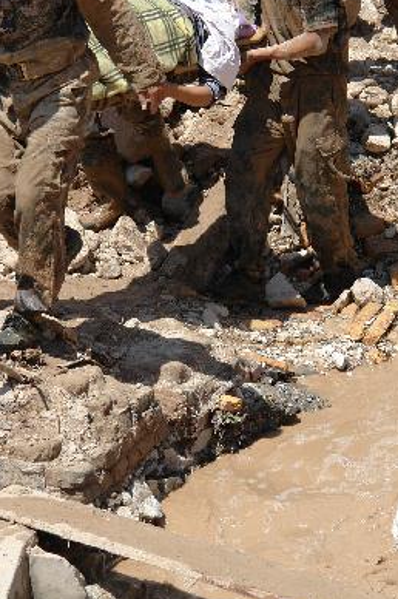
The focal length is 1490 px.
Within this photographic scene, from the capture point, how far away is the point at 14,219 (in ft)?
20.0

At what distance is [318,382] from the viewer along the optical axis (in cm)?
686

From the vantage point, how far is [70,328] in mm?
6294

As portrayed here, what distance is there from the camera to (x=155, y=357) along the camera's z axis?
254 inches

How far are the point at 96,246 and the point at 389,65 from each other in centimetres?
222

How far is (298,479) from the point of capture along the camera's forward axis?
20.0 ft

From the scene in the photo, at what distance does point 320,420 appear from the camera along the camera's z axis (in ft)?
21.5

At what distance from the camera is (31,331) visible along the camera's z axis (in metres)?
6.05

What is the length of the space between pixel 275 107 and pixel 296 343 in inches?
45.0

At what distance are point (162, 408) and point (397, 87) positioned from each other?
3.12 meters

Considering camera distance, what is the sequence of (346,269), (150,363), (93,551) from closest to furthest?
(93,551) < (150,363) < (346,269)

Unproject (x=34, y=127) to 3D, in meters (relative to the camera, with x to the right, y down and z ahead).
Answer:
(-0.66, -0.69, 5.98)

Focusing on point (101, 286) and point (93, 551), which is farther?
point (101, 286)

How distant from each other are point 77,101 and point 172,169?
70.7 inches

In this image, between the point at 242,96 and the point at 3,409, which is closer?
the point at 3,409

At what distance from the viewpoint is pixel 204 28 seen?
275 inches

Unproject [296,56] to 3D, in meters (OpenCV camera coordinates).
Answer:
(0.45, -1.11, 6.78)

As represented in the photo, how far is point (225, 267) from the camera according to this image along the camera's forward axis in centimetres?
767

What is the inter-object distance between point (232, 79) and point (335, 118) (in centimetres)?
54

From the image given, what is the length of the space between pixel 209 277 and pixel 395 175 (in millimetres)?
1242

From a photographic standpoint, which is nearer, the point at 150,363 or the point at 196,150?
the point at 150,363

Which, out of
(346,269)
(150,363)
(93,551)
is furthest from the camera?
(346,269)

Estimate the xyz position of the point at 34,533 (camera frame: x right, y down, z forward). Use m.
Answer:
(-0.57, 0.81, 5.15)
